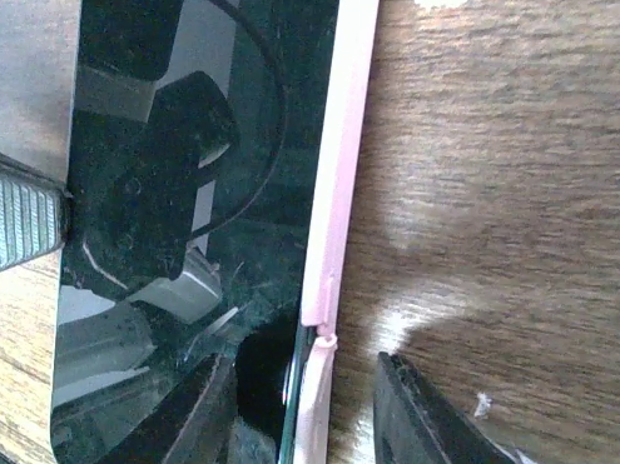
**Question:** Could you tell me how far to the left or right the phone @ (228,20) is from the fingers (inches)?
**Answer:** left 0.6

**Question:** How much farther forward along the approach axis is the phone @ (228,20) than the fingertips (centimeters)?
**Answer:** 3.0

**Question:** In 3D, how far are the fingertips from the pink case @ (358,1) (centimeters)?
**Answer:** 7.1

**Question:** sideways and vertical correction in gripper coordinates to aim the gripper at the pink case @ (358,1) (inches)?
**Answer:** right 0.3, up 2.7

